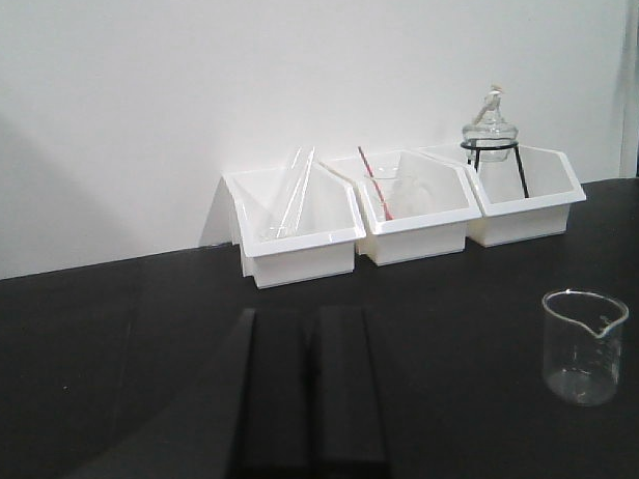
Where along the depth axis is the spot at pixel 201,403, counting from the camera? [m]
0.082 meters
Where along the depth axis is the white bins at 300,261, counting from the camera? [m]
0.642 meters
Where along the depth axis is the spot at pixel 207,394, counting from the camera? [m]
0.085 meters
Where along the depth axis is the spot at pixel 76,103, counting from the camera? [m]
0.709 meters
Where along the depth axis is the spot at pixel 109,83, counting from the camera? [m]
0.713 meters
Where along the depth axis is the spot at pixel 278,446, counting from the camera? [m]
0.078 meters
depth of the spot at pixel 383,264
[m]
0.684 meters
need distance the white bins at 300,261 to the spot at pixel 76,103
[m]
0.394 meters
